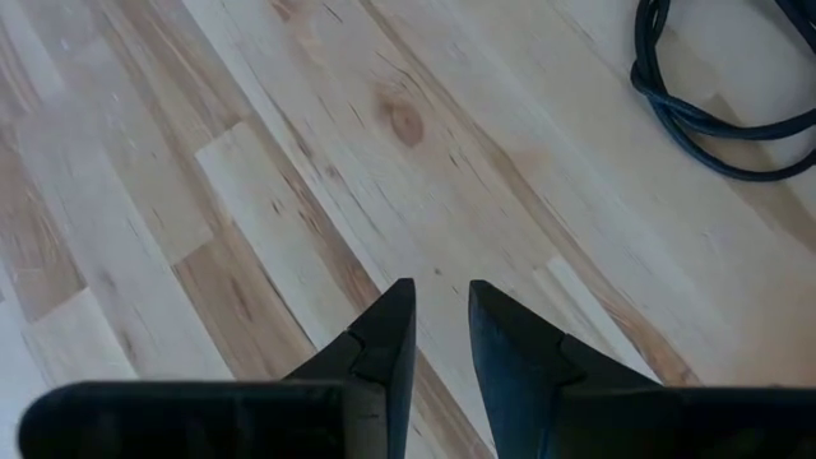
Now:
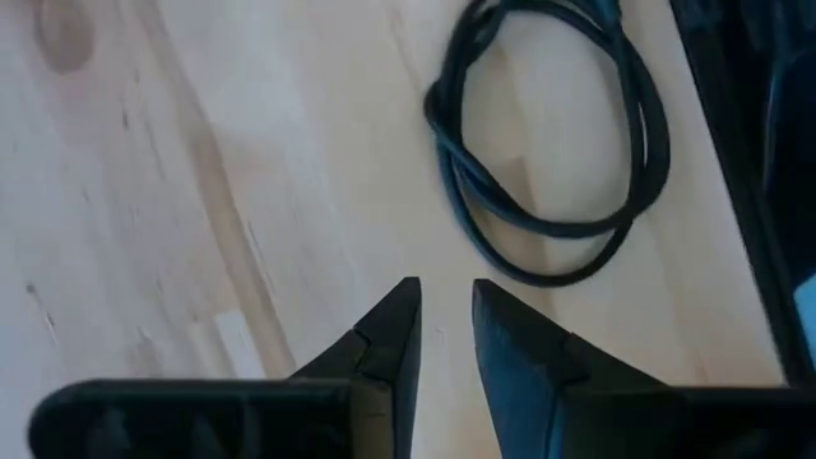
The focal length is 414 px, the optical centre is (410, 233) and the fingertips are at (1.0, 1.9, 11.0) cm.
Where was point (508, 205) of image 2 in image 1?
[718, 126]
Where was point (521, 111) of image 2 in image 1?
[704, 59]
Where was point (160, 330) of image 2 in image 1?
[516, 280]
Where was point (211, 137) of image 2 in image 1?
[503, 153]
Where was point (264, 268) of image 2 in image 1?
[566, 224]
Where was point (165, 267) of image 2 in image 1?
[505, 239]
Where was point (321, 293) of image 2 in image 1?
[610, 231]
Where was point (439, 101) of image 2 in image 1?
[641, 74]
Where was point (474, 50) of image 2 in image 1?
[655, 31]
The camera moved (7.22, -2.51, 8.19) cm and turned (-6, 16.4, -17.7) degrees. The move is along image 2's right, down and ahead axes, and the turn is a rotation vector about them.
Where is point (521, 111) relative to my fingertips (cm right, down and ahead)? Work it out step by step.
Same point in image 1: (704, 59)
Lens distortion: small
Corrected for the turn = (704, 59) rotated by (6, -16.4, 17.7) degrees = (599, 109)
Shift in x = 599 - 521 = 78 px
Pixels from centre = 599 - 410 = 189 px
Depth = (focal length · move right - pixels from centre · move ahead) / shift = (414 · 7.22 - 189 · 8.19) / 78 = (2989.08 - 1547.91) / 78 = 1441.17 / 78 = 18.5 cm
Right of the camera = (x - centre x) · depth / focal length = (521 - 410) · 18.5 / 414 = 5.0 cm
Down from the camera = (y - centre y) · depth / focal length = (111 - 233) · 18.5 / 414 = -5.5 cm
From the fingertips = (right, down, depth) - fingertips = (5.0, -5.5, 18.5) - (1.0, 1.9, 11.0) = (4.0, -7.4, 7.5) cm
Is that point where the fingertips would close? no
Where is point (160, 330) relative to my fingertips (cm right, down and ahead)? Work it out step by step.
Same point in image 1: (516, 280)
Lens distortion: small
Corrected for the turn = (516, 280) rotated by (6, -16.4, 17.7) degrees = (385, 247)
Shift in x = 385 - 160 = 225 px
Pixels from centre = 385 - 410 = -25 px
Depth = (focal length · move right - pixels from centre · move ahead) / shift = (414 · 7.22 - (-25) · 8.19) / 225 = (2989.08 - (-204.75)) / 225 = 3193.83 / 225 = 14.2 cm
Right of the camera = (x - centre x) · depth / focal length = (160 - 410) · 14.2 / 414 = -8.6 cm
Down from the camera = (y - centre y) · depth / focal length = (330 - 233) · 14.2 / 414 = 3.3 cm
From the fingertips = (right, down, depth) - fingertips = (-8.6, 3.3, 14.2) - (1.0, 1.9, 11.0) = (-9.6, 1.4, 3.2) cm
Is that point where the fingertips would close? no
